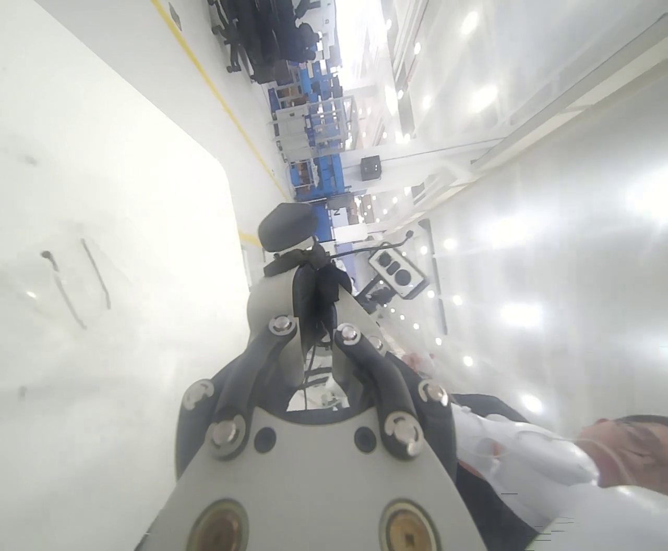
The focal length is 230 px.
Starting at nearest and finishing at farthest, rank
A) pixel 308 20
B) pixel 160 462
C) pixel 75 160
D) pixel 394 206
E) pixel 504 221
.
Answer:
1. pixel 75 160
2. pixel 160 462
3. pixel 308 20
4. pixel 504 221
5. pixel 394 206

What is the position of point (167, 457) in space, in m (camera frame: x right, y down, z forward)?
(-0.209, 0.249, 0.315)

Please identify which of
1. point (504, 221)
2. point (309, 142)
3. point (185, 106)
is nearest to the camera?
point (185, 106)

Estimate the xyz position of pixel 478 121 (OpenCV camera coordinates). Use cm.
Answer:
(292.0, -281.7, 431.0)

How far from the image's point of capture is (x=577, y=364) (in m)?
3.480

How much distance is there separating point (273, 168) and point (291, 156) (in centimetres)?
103.5

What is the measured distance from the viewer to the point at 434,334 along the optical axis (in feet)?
20.286

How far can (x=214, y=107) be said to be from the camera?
2357 millimetres

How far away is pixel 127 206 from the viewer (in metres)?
0.326

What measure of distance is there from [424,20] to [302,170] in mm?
3743

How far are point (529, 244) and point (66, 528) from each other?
5.337 metres

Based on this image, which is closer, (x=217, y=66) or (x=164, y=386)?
(x=164, y=386)

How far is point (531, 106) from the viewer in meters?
3.476

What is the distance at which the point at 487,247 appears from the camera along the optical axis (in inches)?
182.30

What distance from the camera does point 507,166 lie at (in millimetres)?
4179

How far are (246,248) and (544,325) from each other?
482.7cm

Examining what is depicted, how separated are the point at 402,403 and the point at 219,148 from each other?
2.817 metres

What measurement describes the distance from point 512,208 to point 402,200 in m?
2.672

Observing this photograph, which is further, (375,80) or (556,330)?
(375,80)

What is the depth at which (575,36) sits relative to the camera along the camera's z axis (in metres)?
2.881

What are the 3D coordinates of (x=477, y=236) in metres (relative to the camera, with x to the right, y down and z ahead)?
(3.239, -0.769, 4.812)

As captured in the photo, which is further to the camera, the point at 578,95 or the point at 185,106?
the point at 578,95

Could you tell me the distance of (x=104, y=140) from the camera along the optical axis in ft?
1.008
